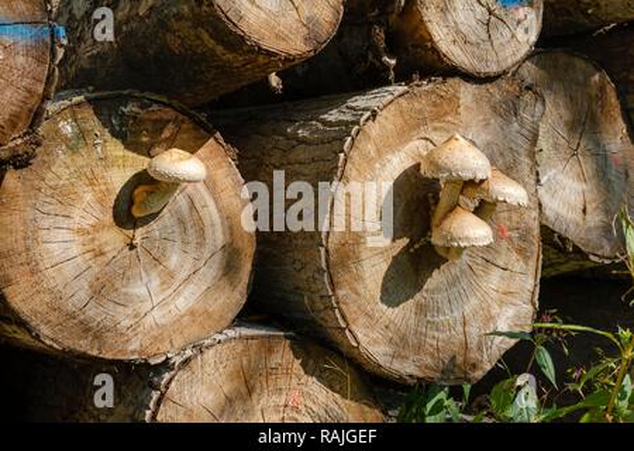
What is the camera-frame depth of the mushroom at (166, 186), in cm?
258.0
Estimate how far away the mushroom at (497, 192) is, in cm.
302.0
